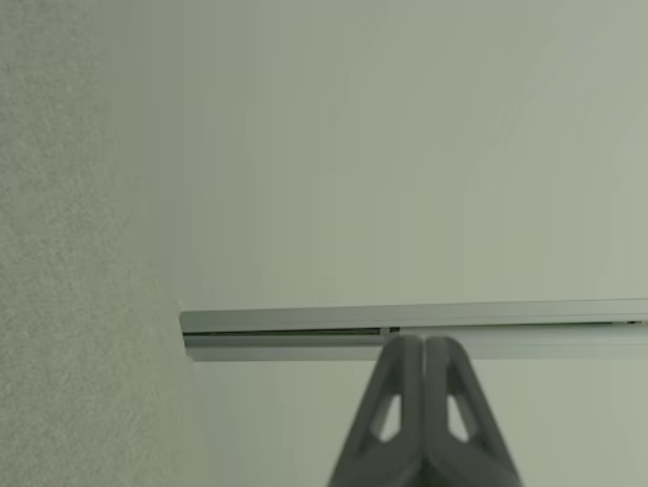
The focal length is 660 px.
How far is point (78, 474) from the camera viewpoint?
0.949 feet

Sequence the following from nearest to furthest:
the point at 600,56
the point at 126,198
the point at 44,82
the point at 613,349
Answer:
the point at 44,82, the point at 126,198, the point at 600,56, the point at 613,349

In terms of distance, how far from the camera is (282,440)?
0.81 m

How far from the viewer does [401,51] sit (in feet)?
2.14

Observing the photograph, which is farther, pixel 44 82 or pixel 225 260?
pixel 225 260

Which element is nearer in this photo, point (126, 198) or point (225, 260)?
point (126, 198)

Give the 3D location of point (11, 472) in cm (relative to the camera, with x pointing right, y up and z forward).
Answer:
(-11.2, -8.3, 24.8)

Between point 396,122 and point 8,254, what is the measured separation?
47.1 centimetres

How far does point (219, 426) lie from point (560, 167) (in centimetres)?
50.6

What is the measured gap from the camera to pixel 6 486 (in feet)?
0.80

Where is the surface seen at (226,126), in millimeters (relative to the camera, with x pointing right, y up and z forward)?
(-95, 117, 699)

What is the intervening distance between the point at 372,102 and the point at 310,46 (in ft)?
0.26

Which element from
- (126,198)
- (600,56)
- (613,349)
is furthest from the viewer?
(613,349)

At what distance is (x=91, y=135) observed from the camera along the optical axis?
335mm

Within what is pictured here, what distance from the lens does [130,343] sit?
35.2 cm

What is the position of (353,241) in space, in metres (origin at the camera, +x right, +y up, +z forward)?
(0.033, 0.002, 0.716)

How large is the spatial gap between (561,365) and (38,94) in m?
0.62

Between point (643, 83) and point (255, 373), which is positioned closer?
point (643, 83)

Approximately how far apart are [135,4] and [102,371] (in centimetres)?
45.8

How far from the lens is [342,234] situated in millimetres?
716

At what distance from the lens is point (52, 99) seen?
0.30m

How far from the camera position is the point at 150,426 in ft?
1.20

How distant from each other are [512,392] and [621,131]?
12.71 inches
